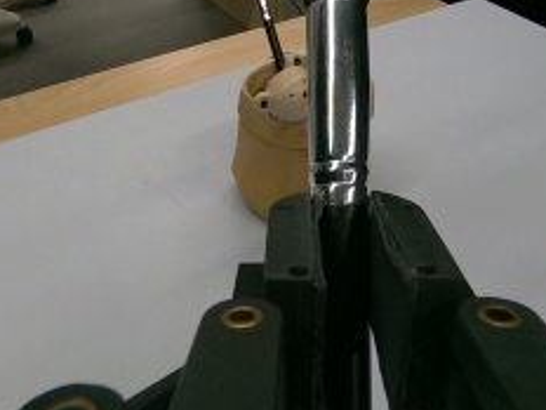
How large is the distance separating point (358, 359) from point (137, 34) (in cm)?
189.7

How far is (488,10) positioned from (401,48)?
14.7 cm

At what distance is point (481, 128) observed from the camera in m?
0.395

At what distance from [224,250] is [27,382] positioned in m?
0.120

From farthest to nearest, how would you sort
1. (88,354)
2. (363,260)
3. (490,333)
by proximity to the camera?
1. (88,354)
2. (363,260)
3. (490,333)

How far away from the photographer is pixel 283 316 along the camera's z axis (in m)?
0.074

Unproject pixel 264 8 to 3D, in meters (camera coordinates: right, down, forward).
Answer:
(-0.005, -0.115, 0.299)

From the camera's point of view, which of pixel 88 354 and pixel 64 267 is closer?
pixel 88 354

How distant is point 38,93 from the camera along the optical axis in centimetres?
45.7

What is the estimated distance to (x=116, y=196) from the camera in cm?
33.4

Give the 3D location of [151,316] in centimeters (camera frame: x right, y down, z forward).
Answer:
(-6.3, 5.9, 26.9)

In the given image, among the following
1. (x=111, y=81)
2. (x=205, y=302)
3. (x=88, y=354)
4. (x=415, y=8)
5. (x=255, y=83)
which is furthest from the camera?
(x=415, y=8)

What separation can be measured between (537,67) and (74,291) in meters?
0.437

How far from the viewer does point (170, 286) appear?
0.284 m

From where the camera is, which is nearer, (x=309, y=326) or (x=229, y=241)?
(x=309, y=326)

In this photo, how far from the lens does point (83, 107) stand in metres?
0.440

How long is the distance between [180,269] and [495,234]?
193mm

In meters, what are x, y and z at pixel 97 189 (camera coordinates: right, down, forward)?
(-0.115, -0.010, 0.339)

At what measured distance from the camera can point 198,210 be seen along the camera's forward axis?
0.326 meters

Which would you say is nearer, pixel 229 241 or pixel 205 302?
pixel 205 302

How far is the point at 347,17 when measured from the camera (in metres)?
0.093

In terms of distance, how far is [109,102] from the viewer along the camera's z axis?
1.464 ft
